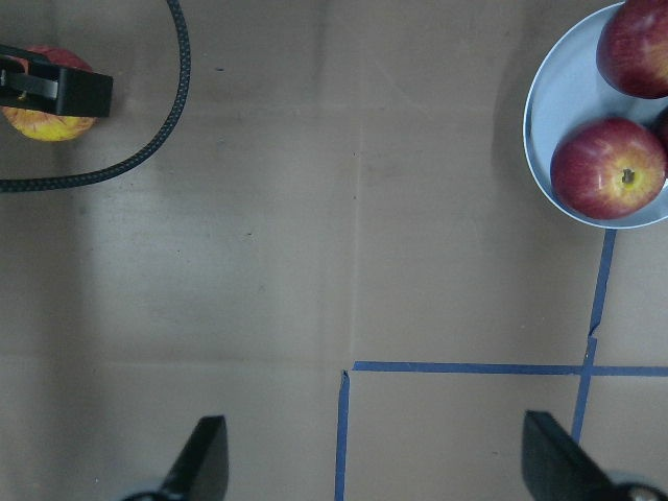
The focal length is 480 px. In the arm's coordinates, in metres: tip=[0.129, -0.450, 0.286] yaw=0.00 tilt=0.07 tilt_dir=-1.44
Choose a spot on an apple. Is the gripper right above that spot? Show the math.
Apple: pixel (609, 166)
Spot straight below the gripper: (348, 259)
Gap right in the picture: about 0.193 m
Gap up in the picture: about 0.079 m
Picture right, in the arm's axes = (cos(yaw), sin(yaw)) = (cos(0.00), sin(0.00)) = (1.000, 0.000)
Picture up, in the arm's axes = (-sin(yaw), cos(yaw)) = (0.000, 1.000)
Move = gap right * picture right + gap up * picture up = 0.193 * (1.000, 0.000) + 0.079 * (0.000, 1.000) = (0.193, 0.079) m
Goal = tip + move = (0.129, -0.450) + (0.193, 0.079) = (0.322, -0.371) m
Distance to move = sqrt(0.193^2 + 0.079^2) = 0.209 m
Lined up (within 0.02 m)? 0.209 >= 0.02, so no
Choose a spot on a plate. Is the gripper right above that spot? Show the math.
Plate: pixel (569, 93)
Spot straight below the gripper: (348, 259)
Gap right in the picture: about 0.187 m
Gap up in the picture: about 0.139 m
Picture right, in the arm's axes = (cos(yaw), sin(yaw)) = (cos(0.00), sin(0.00)) = (1.000, 0.000)
Picture up, in the arm's axes = (-sin(yaw), cos(yaw)) = (0.000, 1.000)
Move = gap right * picture right + gap up * picture up = 0.187 * (1.000, 0.000) + 0.139 * (0.000, 1.000) = (0.187, 0.139) m
Goal = tip + move = (0.129, -0.450) + (0.187, 0.139) = (0.316, -0.311) m
Distance to move = sqrt(0.187^2 + 0.139^2) = 0.233 m
Lined up (within 0.02 m)? 0.233 >= 0.02, so no
